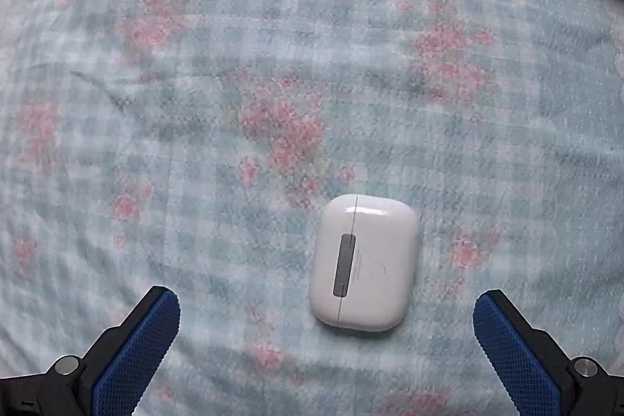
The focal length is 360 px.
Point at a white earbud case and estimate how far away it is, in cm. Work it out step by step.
Pixel: (363, 263)
Edges: (353, 329), (375, 196)
Apparent span = √((375 − 353)² + (329 − 196)²) = 135 px
Physical span ≈ 6.1 cm
Depth = focal length × physical span ÷ apparent span = 360 × 6.1 ÷ 135 = 16.3 cm
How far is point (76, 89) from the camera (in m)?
0.201
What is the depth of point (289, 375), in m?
0.166
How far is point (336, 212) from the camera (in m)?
0.157
